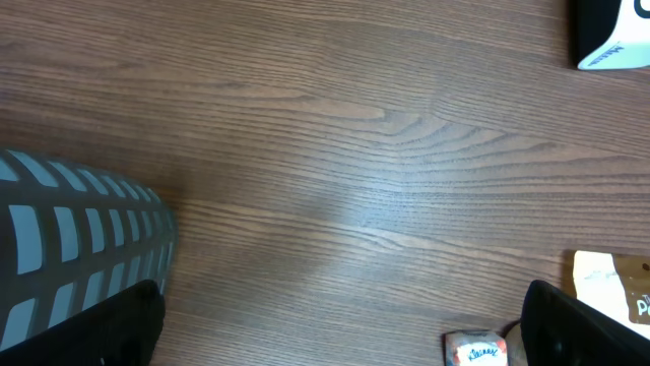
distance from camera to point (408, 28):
34.8 cm
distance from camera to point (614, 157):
35.1 cm
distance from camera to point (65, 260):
14.7 cm
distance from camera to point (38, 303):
13.2 cm
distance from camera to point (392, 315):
33.3 cm
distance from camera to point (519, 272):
34.1 cm
